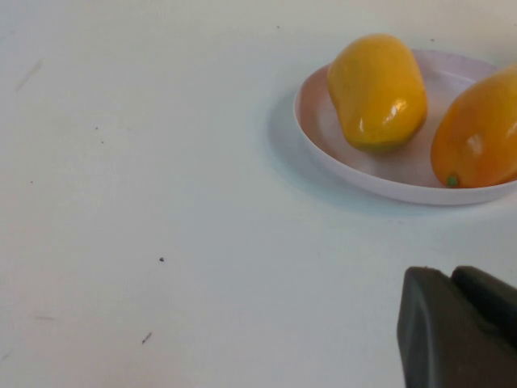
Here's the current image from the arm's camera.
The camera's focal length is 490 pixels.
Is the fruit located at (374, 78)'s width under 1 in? no
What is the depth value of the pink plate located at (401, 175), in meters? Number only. 0.321
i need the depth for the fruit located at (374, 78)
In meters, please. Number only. 0.305
